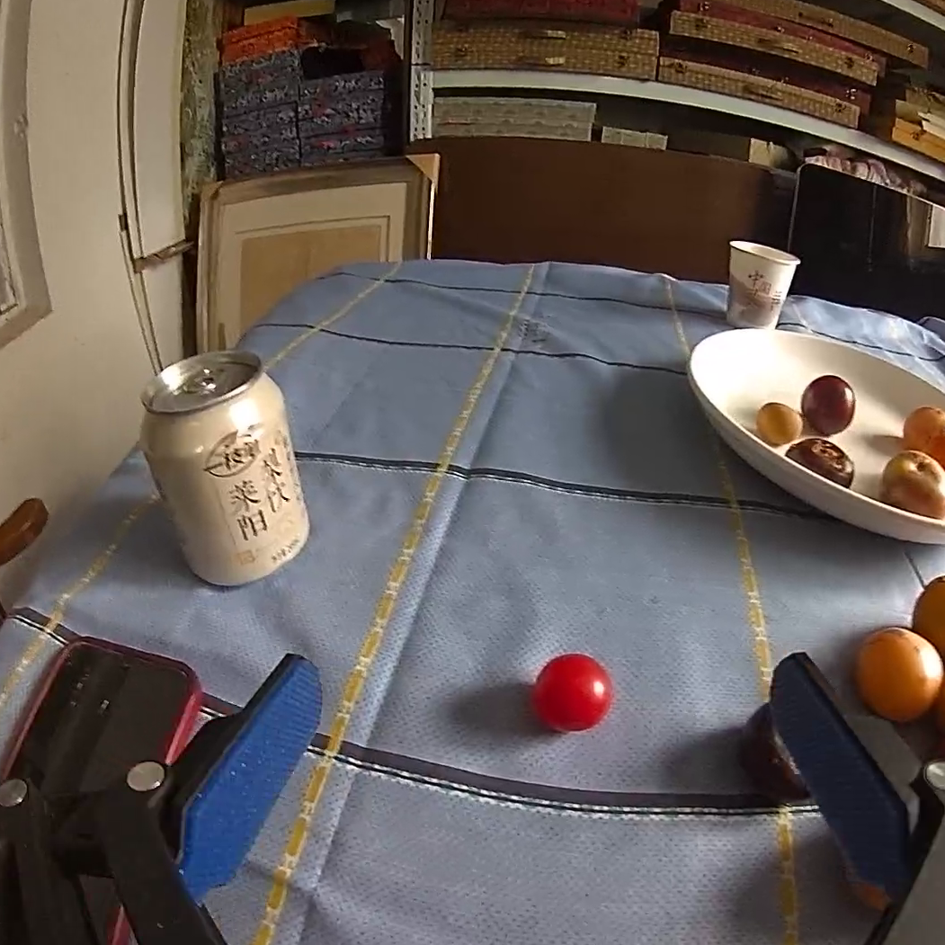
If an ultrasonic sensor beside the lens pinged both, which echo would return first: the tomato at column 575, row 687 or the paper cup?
The tomato.
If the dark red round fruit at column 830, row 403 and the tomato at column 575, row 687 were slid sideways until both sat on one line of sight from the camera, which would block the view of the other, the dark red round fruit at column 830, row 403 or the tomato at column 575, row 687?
The tomato.
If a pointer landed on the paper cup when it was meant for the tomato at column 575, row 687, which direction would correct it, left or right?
Left.
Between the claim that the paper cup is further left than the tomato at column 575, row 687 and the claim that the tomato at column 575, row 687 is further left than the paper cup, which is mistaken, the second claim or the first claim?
The first claim.
